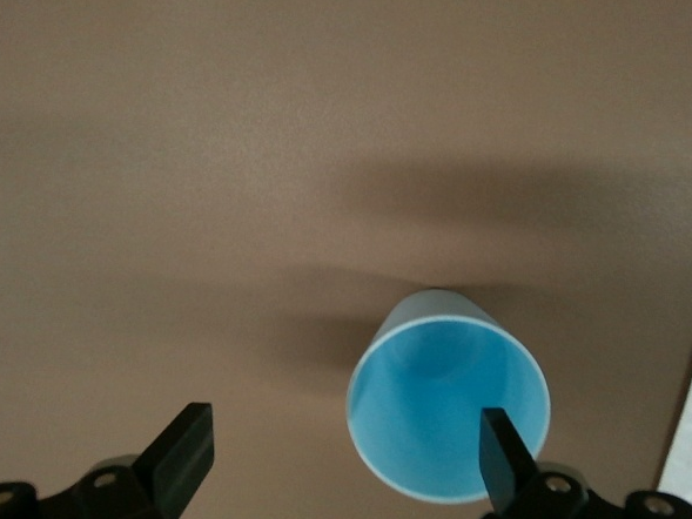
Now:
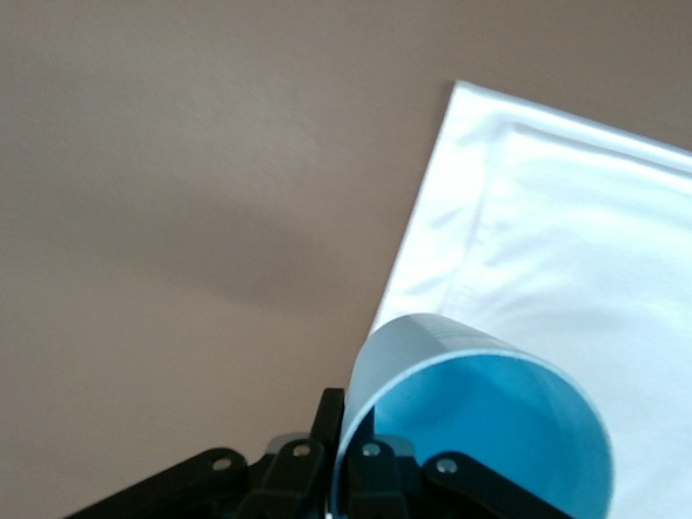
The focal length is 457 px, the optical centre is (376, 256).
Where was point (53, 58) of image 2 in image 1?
[201, 142]
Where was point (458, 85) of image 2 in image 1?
out of view
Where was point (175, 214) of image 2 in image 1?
[387, 316]
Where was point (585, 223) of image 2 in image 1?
out of view
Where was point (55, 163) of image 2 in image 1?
[220, 277]
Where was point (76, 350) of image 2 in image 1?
[275, 504]
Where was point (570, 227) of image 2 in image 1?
out of view
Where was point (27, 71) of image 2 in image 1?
[170, 165]
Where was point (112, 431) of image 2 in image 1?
out of view
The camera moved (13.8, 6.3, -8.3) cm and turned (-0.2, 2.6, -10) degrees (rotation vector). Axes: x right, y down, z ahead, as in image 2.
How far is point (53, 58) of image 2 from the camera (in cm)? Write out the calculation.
Same point in image 1: (201, 142)
Lens distortion: small
Corrected for the turn = (201, 142) rotated by (0.2, -2.6, 10) degrees = (200, 107)
Disparity in x = 200 − 53 = 147 px
Pixels from centre = 200 − 376 = -176 px
Depth = (focal length × move right − pixels from centre × move ahead) / disparity = (457 × 13.8 − (-176) × (-8.3)) / 147 = (6306.6 − 1460.8) / 147 = 4845.8 / 147 = 33.0 cm
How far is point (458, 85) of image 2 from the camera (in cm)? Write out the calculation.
Same point in image 1: out of view, so can't triangulate
Depth ≈ 31.0 cm
